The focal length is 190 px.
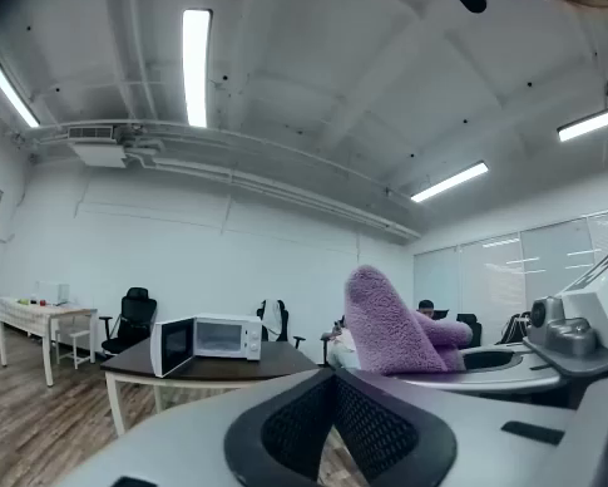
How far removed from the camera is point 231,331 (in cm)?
129.7

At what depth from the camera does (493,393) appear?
0.141 ft

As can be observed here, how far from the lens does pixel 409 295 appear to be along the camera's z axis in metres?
3.571

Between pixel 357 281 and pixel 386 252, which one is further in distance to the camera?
pixel 386 252

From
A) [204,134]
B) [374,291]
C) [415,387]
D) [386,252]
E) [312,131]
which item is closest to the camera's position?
[415,387]

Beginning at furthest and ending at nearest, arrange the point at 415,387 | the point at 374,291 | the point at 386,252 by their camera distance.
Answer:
the point at 386,252, the point at 374,291, the point at 415,387

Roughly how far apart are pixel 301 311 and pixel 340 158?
2781 millimetres

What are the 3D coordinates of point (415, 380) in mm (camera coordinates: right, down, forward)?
(61, 76, 77)

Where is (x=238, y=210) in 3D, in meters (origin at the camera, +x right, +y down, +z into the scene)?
(-1.065, -0.556, 3.116)

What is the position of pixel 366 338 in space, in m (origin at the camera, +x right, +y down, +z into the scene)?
(0.040, 0.061, 0.108)

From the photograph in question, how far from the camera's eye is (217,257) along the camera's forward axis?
280.2cm

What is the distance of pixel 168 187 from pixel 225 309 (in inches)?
84.75

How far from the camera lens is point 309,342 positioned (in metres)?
2.846

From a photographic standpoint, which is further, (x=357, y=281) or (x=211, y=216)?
(x=211, y=216)

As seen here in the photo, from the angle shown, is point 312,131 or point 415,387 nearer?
point 415,387

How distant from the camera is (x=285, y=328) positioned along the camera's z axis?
271.0 centimetres

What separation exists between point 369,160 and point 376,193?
0.743 meters

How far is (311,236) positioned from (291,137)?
5.668 ft

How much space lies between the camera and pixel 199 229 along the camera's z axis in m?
2.837

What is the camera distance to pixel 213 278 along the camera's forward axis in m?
2.705

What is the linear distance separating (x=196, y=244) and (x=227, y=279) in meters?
0.718

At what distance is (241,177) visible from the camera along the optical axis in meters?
2.677

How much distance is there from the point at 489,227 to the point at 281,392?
395.6 centimetres
